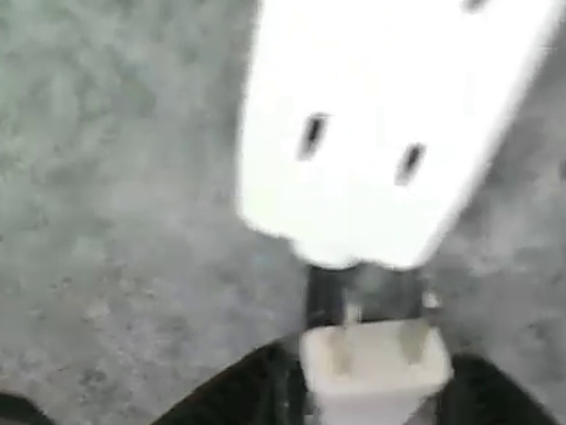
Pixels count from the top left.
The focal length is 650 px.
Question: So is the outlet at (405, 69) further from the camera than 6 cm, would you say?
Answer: Yes.

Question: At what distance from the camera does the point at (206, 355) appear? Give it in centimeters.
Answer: Estimated at 13.2 cm.

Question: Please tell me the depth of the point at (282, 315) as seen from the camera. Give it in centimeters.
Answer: 12.3 cm.

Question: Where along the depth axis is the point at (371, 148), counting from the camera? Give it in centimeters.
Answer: The depth is 8.6 cm.

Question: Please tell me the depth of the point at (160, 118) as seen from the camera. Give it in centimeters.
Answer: 11.0 cm or so.

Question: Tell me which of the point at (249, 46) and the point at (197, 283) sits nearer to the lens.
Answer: That's the point at (249, 46).

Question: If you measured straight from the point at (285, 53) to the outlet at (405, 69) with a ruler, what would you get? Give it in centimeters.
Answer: It's about 1.5 cm.

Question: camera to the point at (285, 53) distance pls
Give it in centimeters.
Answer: Somewhere near 8.2 cm.

